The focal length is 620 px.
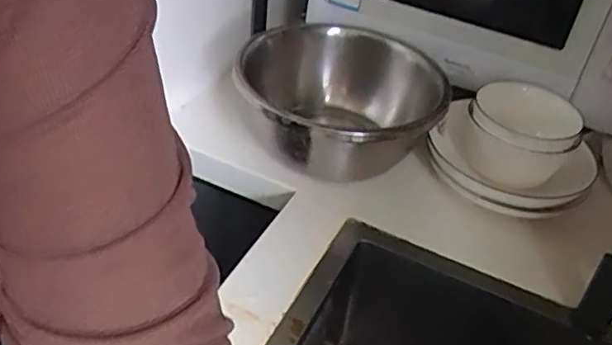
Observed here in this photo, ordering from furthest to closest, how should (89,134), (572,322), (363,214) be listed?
(363,214)
(572,322)
(89,134)

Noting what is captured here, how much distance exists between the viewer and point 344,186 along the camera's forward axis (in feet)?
2.315

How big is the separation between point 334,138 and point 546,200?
0.250 metres

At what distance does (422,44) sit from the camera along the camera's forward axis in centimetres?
79.1

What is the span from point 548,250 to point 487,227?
7.0 centimetres

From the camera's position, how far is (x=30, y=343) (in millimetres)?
269

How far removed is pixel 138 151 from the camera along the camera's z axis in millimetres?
265

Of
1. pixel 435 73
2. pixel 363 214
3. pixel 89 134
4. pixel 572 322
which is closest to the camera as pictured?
pixel 89 134

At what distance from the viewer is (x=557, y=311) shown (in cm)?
62.0

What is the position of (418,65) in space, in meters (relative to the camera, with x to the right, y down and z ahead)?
(0.138, -0.132, 0.762)

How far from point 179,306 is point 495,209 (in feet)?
1.707

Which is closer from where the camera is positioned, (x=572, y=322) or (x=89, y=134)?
(x=89, y=134)

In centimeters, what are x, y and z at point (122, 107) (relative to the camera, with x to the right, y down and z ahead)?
(-7.7, -2.7, 26.0)

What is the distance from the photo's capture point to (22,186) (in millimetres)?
238

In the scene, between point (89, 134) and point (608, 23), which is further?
point (608, 23)

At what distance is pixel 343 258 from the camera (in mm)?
671

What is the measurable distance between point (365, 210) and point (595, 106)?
14.53 inches

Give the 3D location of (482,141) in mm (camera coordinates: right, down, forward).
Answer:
(212, -37, 743)

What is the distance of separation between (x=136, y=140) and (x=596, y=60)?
26.87 inches

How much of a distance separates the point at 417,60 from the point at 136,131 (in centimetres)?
56.0

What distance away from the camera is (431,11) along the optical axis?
2.547ft

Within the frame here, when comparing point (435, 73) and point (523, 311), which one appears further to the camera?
point (435, 73)

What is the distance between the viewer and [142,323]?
26.9cm
